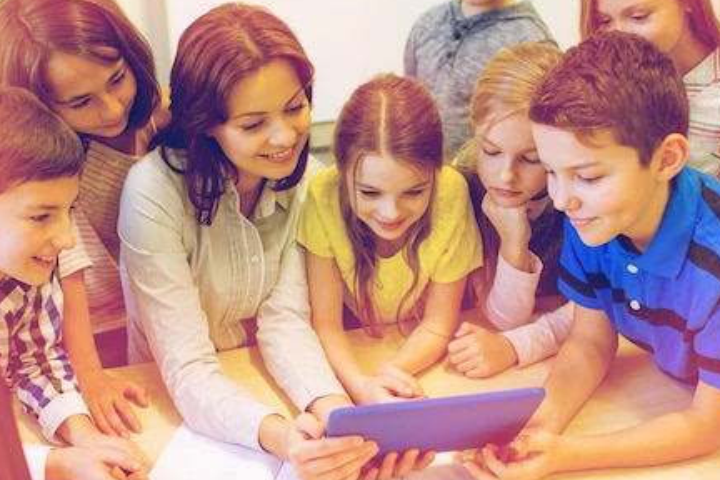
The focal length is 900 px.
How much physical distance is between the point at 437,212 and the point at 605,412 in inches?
15.3

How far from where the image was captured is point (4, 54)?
128cm

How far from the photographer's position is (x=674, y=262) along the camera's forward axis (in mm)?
1101

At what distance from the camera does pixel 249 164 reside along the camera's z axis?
4.20 feet

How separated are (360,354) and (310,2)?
1246 millimetres

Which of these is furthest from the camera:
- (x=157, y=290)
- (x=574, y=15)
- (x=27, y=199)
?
(x=574, y=15)

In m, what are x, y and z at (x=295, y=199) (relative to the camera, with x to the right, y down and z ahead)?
(-0.10, -0.06, 1.39)

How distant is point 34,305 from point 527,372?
70 cm

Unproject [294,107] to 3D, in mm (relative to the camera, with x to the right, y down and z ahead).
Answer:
(-94, -189, 1277)

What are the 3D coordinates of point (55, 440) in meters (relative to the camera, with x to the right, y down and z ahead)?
(-0.39, 0.26, 1.15)

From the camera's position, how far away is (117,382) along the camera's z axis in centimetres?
126

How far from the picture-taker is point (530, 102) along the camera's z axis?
1.15 m

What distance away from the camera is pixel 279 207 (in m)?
1.38

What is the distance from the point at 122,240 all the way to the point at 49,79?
0.84 ft

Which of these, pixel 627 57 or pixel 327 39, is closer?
pixel 627 57

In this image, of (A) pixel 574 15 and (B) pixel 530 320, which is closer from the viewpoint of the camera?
(B) pixel 530 320

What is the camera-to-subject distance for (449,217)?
1.40 metres

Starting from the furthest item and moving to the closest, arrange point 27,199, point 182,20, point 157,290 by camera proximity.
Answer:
point 182,20, point 157,290, point 27,199

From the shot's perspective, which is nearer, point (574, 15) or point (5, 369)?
point (5, 369)

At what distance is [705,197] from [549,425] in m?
0.35

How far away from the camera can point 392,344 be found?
4.58 feet

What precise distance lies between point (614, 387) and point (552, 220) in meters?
0.29

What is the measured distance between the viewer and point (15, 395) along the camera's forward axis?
121 centimetres
